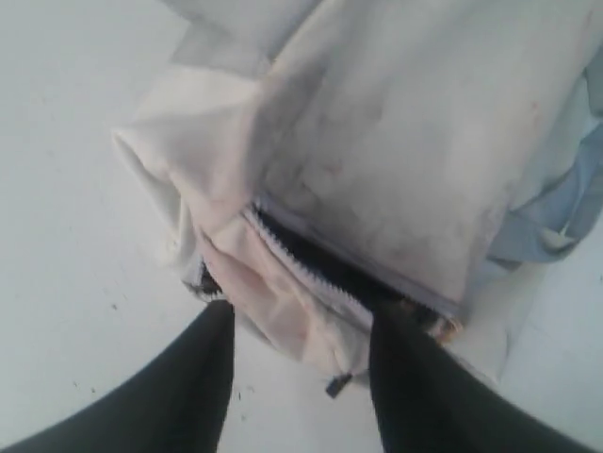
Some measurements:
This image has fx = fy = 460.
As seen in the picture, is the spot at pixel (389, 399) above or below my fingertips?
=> below
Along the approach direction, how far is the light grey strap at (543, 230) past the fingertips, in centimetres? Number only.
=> 24.9
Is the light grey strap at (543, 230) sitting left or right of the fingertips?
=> right
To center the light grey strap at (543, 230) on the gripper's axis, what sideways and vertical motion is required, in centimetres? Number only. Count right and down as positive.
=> 19.6, 8.1
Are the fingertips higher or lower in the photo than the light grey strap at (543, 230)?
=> lower
